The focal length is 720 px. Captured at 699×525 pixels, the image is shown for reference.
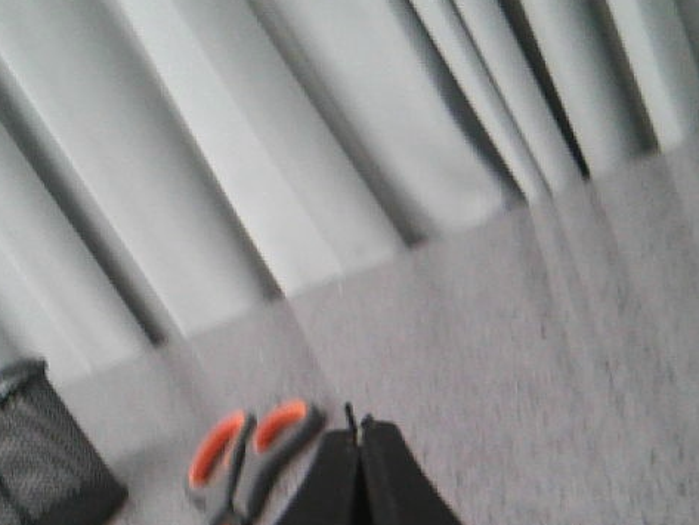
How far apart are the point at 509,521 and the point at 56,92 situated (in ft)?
1.868

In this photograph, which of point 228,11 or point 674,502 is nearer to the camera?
point 674,502

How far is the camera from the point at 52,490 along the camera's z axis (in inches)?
15.83

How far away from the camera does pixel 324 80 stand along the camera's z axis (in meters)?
0.668

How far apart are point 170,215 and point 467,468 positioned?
1.563 ft

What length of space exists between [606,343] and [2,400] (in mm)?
310

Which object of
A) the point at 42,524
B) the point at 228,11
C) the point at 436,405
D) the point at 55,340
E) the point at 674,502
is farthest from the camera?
the point at 55,340

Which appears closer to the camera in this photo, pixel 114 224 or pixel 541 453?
pixel 541 453

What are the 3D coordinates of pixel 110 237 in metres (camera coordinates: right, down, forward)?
(-0.240, -0.025, 0.735)

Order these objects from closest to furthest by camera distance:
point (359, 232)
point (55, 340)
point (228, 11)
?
point (228, 11), point (359, 232), point (55, 340)

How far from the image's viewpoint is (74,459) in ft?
1.366

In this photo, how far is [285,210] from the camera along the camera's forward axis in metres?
0.668

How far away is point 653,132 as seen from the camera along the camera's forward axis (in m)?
0.630

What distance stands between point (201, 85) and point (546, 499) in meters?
0.492

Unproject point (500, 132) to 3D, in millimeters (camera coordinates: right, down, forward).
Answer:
(131, -113, 631)

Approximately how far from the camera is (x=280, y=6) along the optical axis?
25.66 inches

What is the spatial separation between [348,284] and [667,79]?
0.313 m

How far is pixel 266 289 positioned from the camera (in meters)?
0.725

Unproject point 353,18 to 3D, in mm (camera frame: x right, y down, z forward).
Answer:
(4, -211, 637)

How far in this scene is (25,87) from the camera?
0.656m

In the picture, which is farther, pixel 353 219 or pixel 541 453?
pixel 353 219

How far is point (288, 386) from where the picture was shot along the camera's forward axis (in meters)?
0.482

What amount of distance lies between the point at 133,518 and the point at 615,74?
0.509 metres
